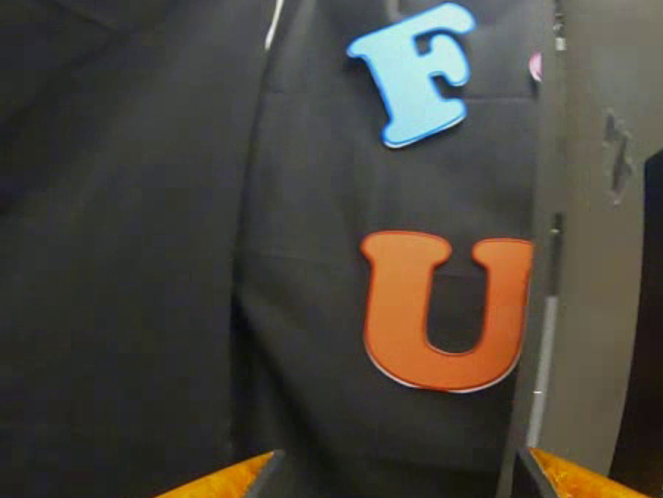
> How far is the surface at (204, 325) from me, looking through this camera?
95.4 centimeters
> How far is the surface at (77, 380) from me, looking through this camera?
71.4 centimeters
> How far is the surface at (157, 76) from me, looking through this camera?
82.6 centimeters
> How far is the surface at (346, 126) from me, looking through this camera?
96.8 centimeters
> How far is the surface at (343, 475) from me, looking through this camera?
88.1 centimeters
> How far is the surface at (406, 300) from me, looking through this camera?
86.1 centimeters
